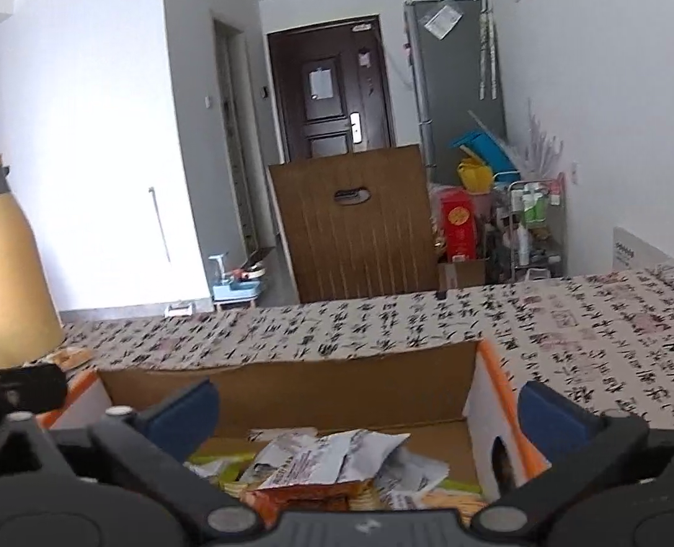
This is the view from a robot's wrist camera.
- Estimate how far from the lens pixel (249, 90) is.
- 387 cm.
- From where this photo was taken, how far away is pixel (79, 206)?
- 279 cm.
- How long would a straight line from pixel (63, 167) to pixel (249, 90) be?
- 184 cm.
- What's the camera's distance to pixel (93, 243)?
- 286 cm.
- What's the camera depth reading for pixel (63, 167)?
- 272 cm.
